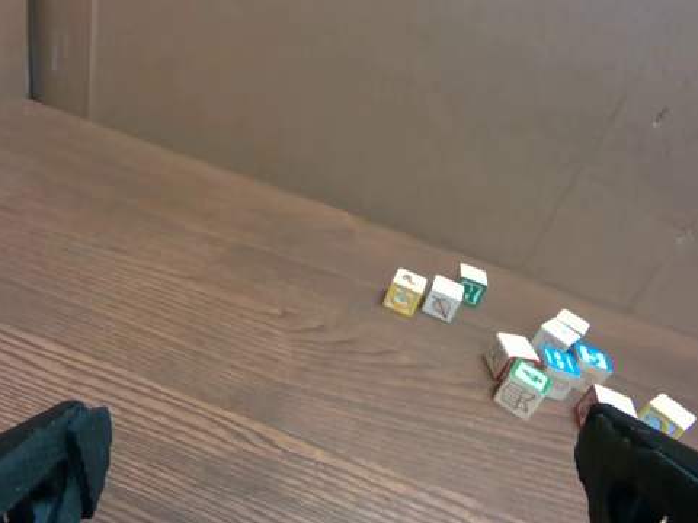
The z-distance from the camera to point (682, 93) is fifty-two centimetres.
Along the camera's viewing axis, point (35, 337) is thirty centimetres out.
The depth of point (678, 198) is fifty-six centimetres.
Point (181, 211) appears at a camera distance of fifty centimetres.
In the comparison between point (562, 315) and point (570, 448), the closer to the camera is point (570, 448).
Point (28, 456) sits seven centimetres from the camera.
